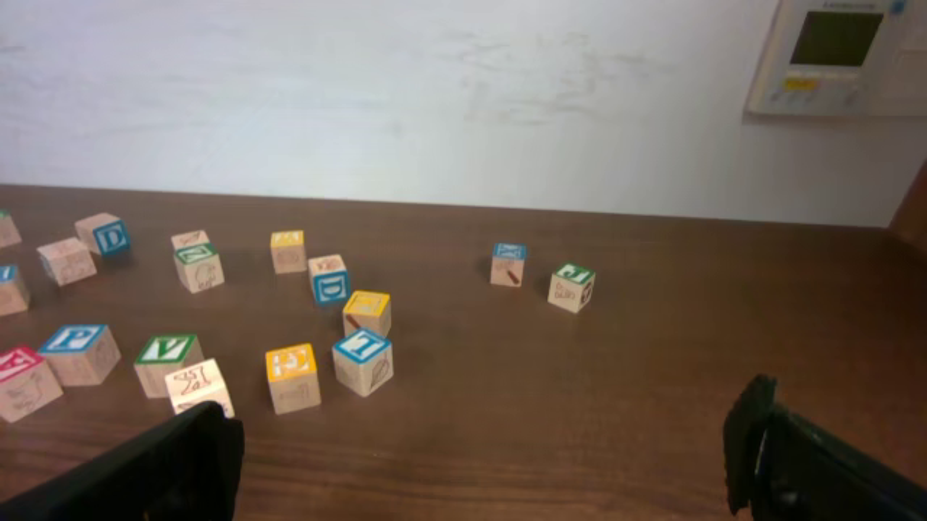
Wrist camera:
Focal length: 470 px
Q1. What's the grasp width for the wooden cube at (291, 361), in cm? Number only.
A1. 3.0

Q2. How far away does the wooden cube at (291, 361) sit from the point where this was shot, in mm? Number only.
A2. 313

